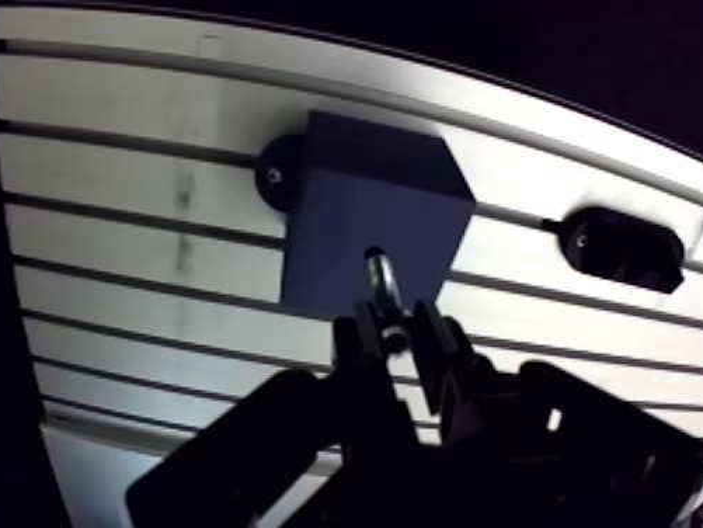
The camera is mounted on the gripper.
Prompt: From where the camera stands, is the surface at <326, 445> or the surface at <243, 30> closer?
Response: surface at <326, 445>

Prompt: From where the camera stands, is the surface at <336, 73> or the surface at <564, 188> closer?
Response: surface at <336, 73>

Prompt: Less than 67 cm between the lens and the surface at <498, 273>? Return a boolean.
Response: true

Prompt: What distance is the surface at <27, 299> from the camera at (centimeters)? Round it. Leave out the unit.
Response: 34

